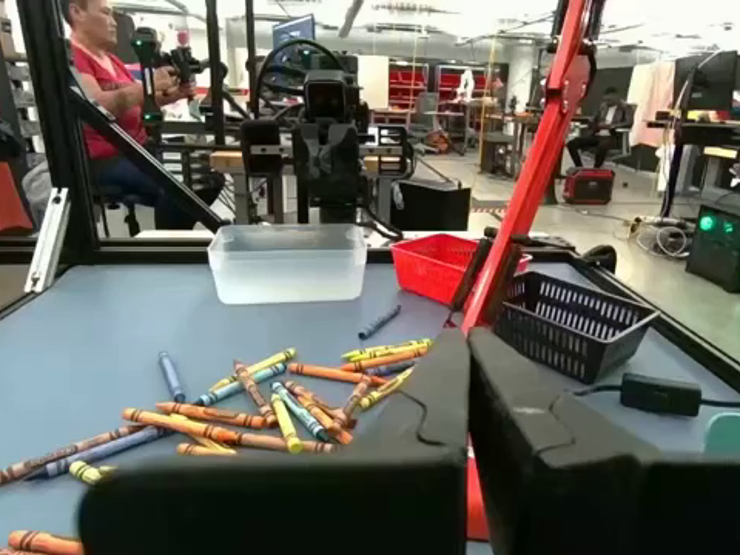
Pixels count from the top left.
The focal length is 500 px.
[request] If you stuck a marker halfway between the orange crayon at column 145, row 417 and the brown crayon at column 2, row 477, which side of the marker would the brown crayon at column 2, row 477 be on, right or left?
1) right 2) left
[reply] 2) left
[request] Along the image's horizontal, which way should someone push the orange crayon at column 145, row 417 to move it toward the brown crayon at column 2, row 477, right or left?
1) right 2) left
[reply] 2) left
